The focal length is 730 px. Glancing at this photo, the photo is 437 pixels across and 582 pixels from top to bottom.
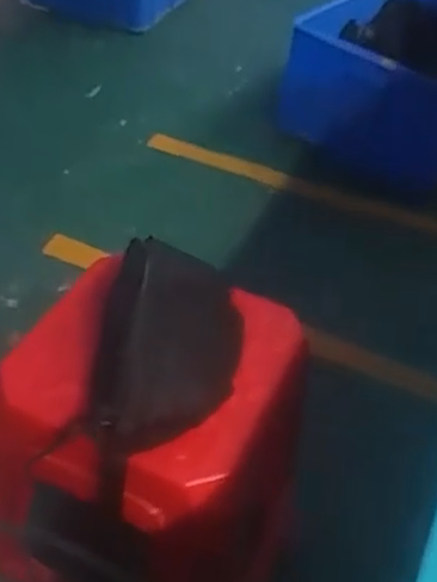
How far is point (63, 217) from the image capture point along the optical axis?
227.5 centimetres

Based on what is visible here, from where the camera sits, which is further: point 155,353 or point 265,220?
point 265,220

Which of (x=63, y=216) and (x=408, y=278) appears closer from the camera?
(x=408, y=278)

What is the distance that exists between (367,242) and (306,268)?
195 mm

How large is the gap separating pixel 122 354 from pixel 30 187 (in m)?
1.680

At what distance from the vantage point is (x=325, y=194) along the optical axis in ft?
6.606

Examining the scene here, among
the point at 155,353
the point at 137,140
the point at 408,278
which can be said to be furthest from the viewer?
the point at 137,140

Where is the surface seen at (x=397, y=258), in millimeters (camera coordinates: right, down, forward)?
(480, -87, 2014)

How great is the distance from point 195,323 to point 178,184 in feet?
4.779

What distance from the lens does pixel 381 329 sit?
7.055ft

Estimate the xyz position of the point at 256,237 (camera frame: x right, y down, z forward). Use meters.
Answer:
(0.108, -0.154, 2.149)

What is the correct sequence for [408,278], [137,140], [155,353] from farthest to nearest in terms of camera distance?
[137,140] > [408,278] > [155,353]

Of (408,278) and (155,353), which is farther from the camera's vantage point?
(408,278)

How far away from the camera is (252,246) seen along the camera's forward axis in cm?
215.4

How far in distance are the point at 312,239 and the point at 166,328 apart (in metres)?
1.375

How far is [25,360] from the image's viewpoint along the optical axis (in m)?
0.790

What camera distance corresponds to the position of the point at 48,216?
2278mm

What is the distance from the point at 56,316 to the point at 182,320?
0.517ft

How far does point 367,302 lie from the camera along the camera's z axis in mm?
2130

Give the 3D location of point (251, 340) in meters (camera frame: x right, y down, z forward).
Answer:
(0.035, 0.054, 0.789)

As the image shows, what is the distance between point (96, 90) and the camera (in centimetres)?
245.1

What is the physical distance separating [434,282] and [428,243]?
115 mm

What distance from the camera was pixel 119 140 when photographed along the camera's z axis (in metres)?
2.282
